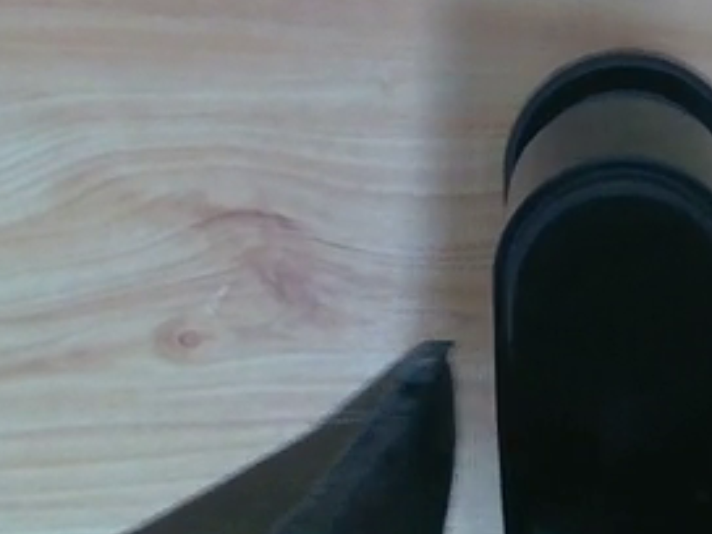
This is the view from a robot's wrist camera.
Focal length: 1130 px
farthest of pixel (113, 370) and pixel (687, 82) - pixel (113, 370)
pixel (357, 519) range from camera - 94 millimeters
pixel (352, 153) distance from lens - 180 millimeters
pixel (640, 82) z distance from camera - 162 millimeters
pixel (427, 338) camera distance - 183 millimeters
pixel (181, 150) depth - 186 millimeters
